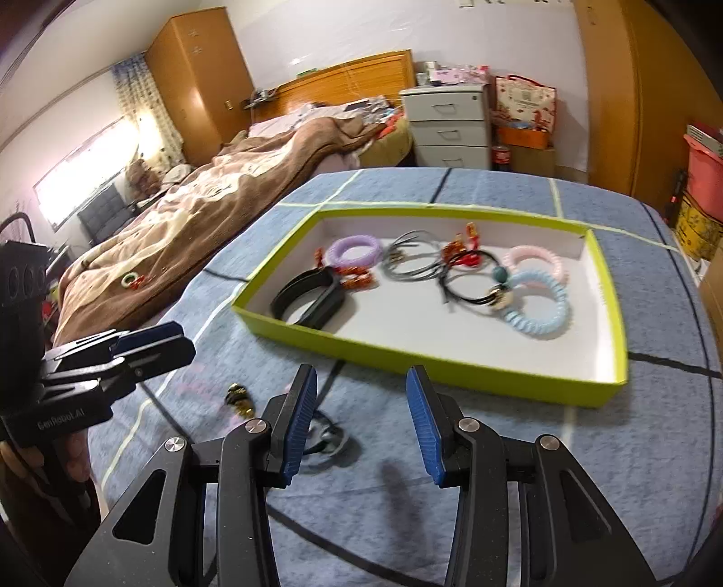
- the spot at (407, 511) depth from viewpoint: 111 mm
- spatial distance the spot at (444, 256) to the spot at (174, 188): 1831 mm
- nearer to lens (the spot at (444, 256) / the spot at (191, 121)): The spot at (444, 256)
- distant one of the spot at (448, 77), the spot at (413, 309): The spot at (448, 77)
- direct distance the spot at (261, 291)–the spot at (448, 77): 1563 mm
